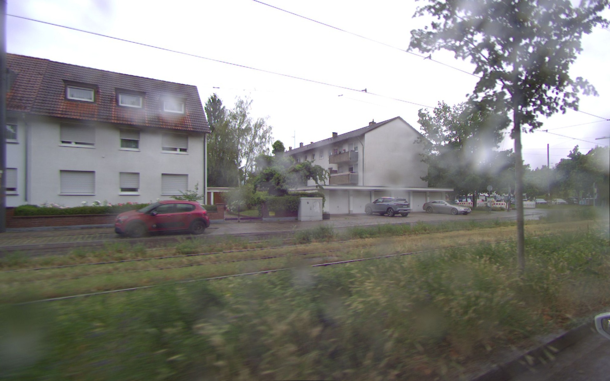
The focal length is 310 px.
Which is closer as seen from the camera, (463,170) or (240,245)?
(240,245)

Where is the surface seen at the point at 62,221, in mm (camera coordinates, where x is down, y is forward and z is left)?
(1323, 15094, 11799)

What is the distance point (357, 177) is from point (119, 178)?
1045 inches

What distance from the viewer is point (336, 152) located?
135 feet

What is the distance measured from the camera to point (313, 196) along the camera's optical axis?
851 inches

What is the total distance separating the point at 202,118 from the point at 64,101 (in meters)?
8.34

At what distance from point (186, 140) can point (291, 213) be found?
9.28 metres

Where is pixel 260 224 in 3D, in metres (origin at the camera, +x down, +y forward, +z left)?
(1.70, 17.68, 2.62)

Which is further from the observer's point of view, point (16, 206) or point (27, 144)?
point (27, 144)

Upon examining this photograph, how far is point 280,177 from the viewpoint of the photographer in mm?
21994

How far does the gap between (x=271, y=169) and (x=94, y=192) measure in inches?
444

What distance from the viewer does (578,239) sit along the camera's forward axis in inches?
297

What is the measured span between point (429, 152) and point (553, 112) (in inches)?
1550

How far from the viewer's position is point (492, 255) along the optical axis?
6.04 meters

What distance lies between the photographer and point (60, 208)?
15.3 metres

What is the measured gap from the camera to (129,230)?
43.3 ft

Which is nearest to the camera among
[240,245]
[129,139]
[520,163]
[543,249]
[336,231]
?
[543,249]

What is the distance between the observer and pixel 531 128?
4717 mm

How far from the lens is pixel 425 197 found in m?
35.3

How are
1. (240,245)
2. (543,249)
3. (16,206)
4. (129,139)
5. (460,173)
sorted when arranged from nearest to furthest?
1. (543,249)
2. (240,245)
3. (16,206)
4. (129,139)
5. (460,173)

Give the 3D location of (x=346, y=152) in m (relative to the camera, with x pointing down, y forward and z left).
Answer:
(-4.84, 39.20, -4.89)

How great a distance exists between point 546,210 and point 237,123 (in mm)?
33967

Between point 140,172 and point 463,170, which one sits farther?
point 463,170
